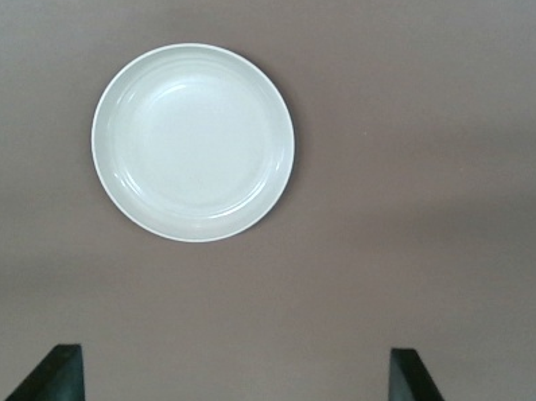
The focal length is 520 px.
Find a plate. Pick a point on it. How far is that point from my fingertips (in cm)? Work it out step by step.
Where the fingertips would meet: pixel (241, 359), depth ≈ 16.4 cm
Plate: pixel (193, 127), depth ≈ 52.9 cm
Forward = object depth − fingertip depth = 52.9 − 16.4 = 36.5 cm
Right of the fingertips ≈ -7.2 cm
Down from the fingertips ≈ -10.3 cm
Total distance = √(forward² + right² + down²) = √(36.5² + (-7.2)² + (-10.3)²) = 38.6 cm
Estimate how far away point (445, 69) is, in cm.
51.9
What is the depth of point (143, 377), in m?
0.603
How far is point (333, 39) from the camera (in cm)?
51.2
